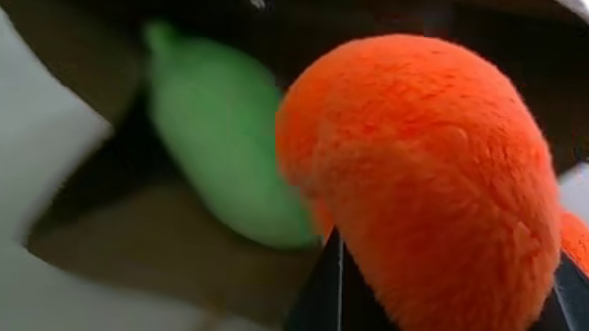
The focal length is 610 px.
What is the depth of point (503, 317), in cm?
6.1
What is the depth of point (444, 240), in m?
0.060
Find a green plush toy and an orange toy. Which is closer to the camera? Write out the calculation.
Green plush toy: at (214, 98), depth ~ 21.4 cm
Orange toy: at (413, 149), depth ~ 6.2 cm
Depths: 6.2 < 21.4
Answer: orange toy
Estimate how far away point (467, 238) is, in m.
0.060
